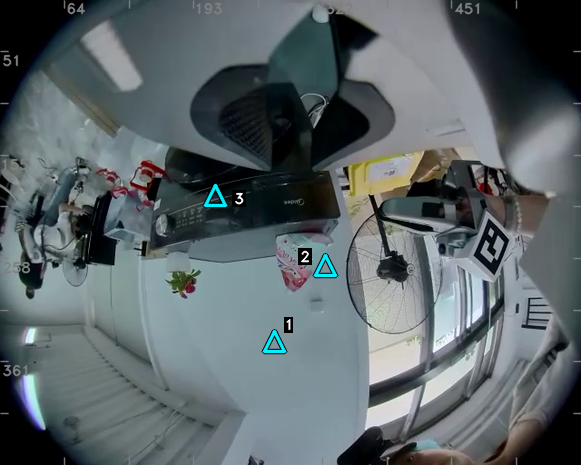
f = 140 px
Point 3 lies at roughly 0.322 meters from the camera.
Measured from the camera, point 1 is 0.888 meters away.
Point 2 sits 1.003 meters from the camera.
